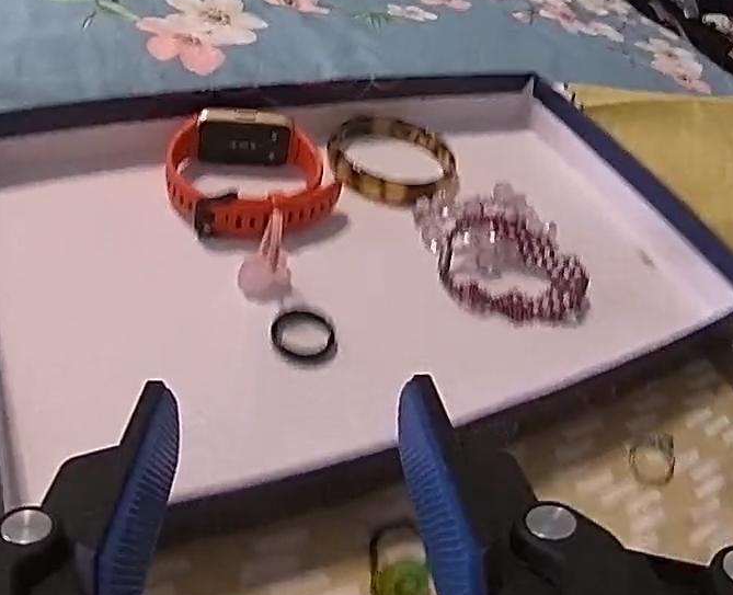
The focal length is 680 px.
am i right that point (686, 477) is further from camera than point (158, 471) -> Yes.
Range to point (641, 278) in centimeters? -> About 29.9cm.
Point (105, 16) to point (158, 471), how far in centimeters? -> Just about 48.9cm.
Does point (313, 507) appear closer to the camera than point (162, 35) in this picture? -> Yes.
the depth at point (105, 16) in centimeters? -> I'd say 48.2cm.
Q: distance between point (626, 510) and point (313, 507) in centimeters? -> They're about 10.5cm apart.
